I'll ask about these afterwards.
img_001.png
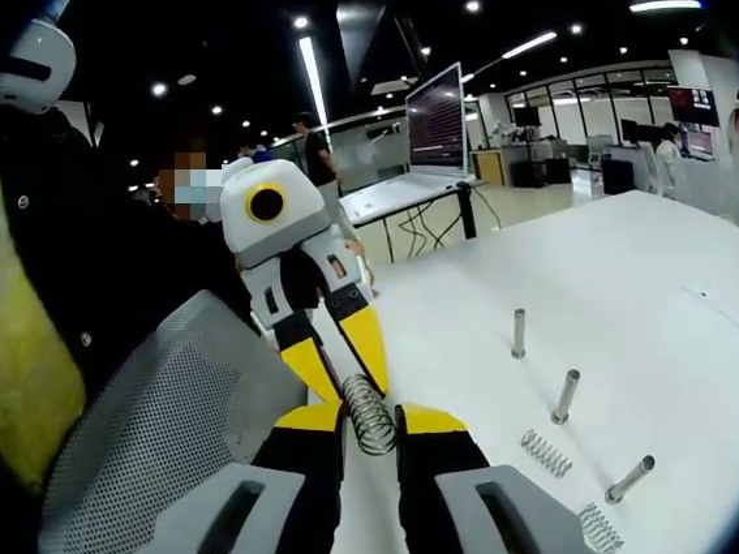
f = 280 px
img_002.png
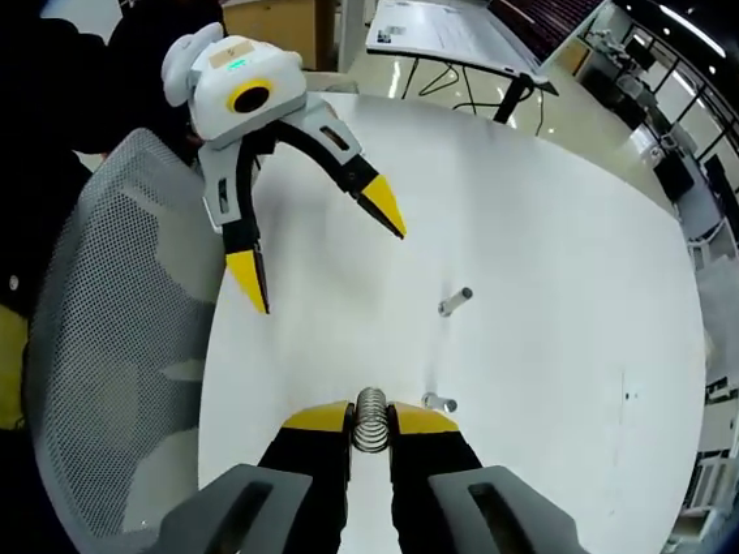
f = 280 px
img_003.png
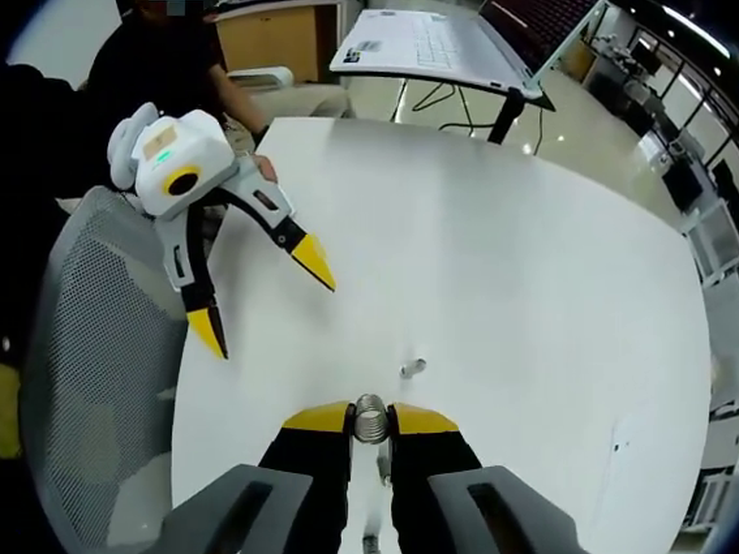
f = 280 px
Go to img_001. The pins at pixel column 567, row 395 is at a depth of 16 centimeters.
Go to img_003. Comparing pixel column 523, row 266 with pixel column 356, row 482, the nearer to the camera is pixel column 356, row 482.
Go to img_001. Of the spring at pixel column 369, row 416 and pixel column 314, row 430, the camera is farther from the spring at pixel column 369, row 416.
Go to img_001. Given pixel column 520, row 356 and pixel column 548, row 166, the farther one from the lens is pixel column 548, row 166.
